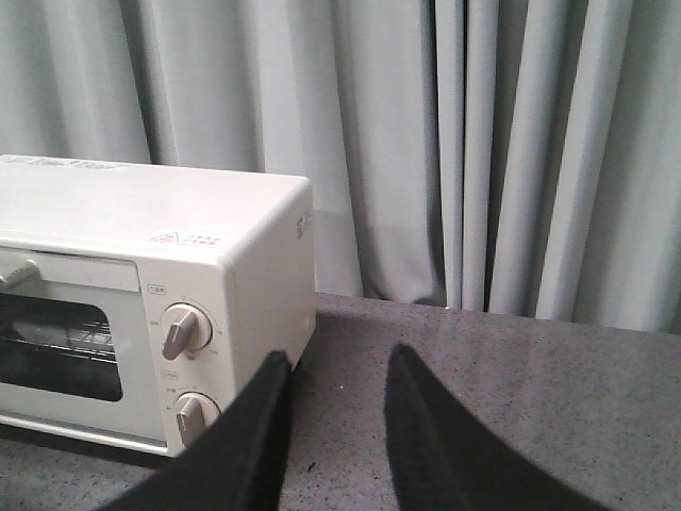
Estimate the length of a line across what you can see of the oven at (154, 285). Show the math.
True span ≈ 26.7 cm
Opposite edges: (143, 451), (162, 166)
Span in pixels = √((162 − 143)² + (451 − 166)²) = 286 px
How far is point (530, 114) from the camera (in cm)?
59.8
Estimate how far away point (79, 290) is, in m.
0.377
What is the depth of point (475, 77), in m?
0.593
